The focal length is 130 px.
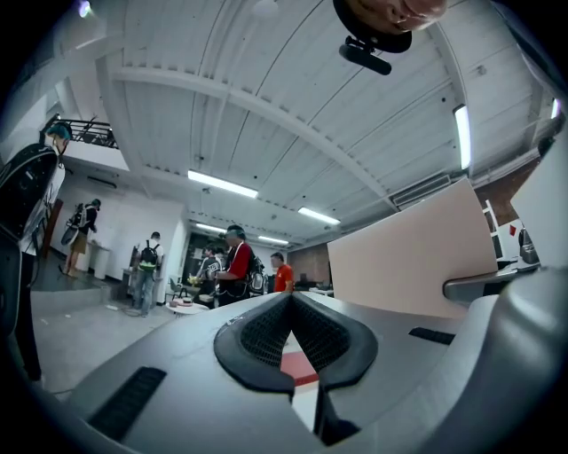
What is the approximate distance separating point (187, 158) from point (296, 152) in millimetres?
1898

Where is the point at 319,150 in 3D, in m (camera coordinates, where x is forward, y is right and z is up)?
(1.822, 0.477, 1.129)

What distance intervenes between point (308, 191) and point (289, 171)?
2.198ft

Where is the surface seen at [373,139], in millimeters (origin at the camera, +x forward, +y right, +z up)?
(1516, 1219, 1223)

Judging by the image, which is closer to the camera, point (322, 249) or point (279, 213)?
point (279, 213)

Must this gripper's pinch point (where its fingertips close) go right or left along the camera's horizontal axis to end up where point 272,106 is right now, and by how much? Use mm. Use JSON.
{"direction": "left", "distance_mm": 178}

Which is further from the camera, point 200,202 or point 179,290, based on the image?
point 200,202

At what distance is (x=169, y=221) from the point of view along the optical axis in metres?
2.908

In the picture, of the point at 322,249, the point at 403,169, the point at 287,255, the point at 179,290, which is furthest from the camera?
the point at 287,255

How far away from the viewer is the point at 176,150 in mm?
1701

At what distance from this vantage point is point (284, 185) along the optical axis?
2630mm

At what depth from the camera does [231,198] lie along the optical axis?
10.133 feet

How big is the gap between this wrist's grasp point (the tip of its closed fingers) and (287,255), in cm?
599.7

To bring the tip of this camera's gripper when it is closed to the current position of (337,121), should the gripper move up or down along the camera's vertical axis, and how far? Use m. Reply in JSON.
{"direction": "up", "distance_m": 1.364}

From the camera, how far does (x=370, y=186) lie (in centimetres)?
218.8

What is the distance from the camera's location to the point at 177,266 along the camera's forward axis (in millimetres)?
3439

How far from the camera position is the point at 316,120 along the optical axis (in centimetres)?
139.1

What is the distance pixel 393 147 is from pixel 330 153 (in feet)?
3.469

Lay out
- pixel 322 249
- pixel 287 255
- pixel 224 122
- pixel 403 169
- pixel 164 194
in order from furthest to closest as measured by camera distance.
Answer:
pixel 287 255
pixel 322 249
pixel 164 194
pixel 403 169
pixel 224 122

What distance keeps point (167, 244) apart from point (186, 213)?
1287 mm

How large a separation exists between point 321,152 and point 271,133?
2.599 feet

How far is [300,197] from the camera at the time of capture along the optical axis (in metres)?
2.973

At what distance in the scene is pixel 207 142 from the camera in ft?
5.454

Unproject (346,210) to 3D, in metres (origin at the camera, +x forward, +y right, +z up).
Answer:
(3.416, 1.595, 0.405)

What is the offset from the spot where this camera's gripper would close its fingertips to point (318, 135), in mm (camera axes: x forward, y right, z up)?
(1410, 393, 1226)

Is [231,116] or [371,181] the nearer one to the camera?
[231,116]

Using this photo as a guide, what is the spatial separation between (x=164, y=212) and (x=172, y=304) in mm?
3064
